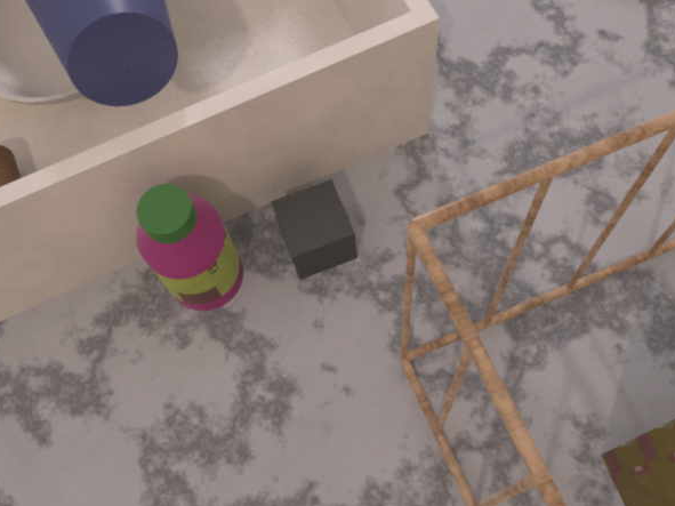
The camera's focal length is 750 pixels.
Prompt: Say the depth of the cup at (105, 31).
A) 74.2 centimeters
B) 37.5 centimeters
Response: B

Prompt: What's the 3D distance the cup at (105, 31) to the block at (315, 229)?
A) 16.4 centimeters
B) 25.5 centimeters
Response: A

Prompt: Tell me the distance from the viewpoint to the bottle at (187, 247).
A) 10.1 centimeters
B) 5.0 centimeters
C) 41.0 centimeters
D) 20.3 centimeters
Response: C

Prompt: Guess how far the surface at (443, 336) is from the lens.
A) 27.7 centimeters
B) 46.2 centimeters
Response: B

